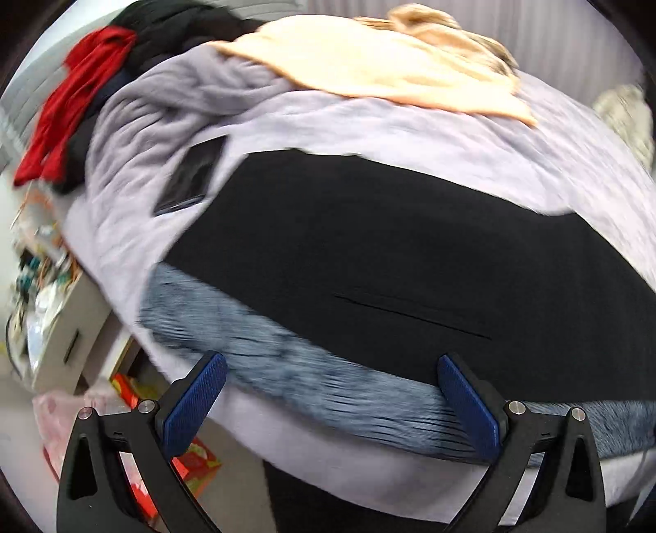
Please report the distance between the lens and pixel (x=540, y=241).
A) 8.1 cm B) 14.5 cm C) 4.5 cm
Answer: B
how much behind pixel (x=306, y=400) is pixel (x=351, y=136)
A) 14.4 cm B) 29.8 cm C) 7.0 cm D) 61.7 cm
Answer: A
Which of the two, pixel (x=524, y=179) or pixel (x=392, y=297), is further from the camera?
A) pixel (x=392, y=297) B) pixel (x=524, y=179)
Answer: B
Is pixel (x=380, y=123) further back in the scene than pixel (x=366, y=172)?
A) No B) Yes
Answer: B
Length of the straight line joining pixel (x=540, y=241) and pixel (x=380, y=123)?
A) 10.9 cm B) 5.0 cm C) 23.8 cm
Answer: C
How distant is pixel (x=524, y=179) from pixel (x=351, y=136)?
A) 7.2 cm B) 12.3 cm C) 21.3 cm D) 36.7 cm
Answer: C
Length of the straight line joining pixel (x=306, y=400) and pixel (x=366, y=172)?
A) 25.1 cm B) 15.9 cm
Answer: B
